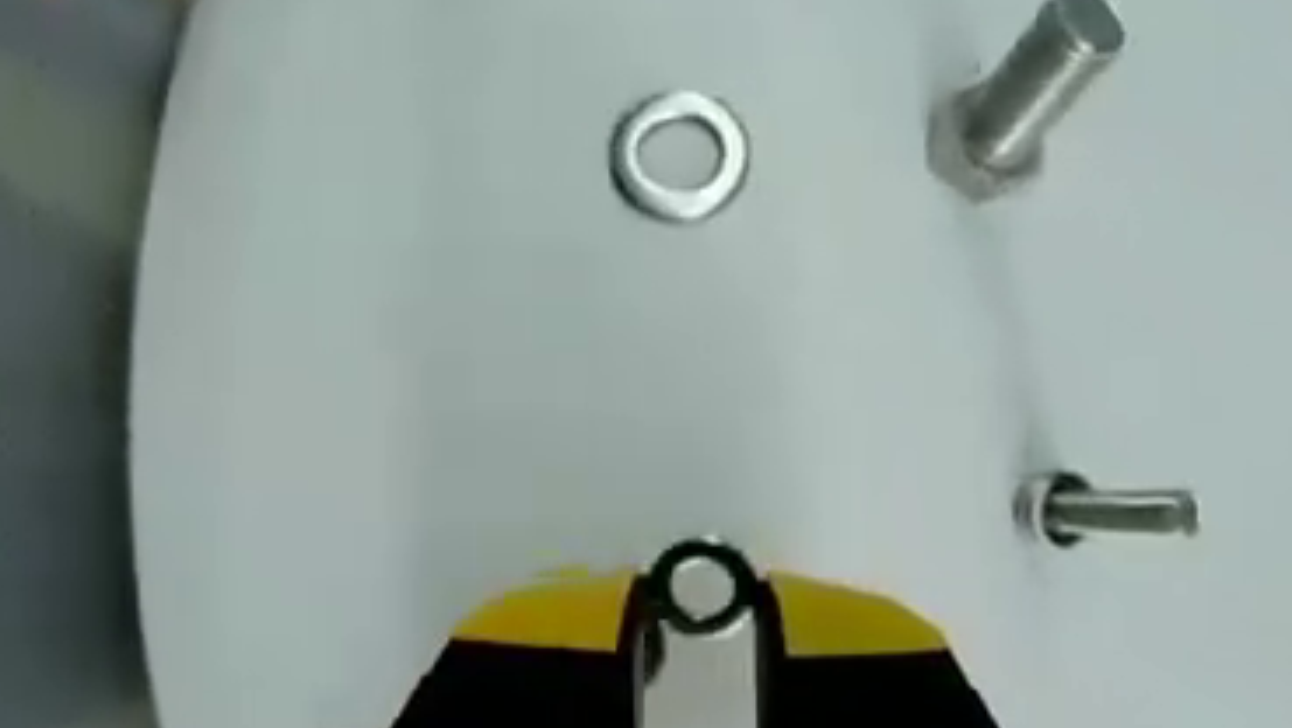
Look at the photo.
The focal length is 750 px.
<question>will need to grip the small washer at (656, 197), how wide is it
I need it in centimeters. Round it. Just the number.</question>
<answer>3</answer>
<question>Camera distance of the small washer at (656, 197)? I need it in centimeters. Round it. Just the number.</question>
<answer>18</answer>
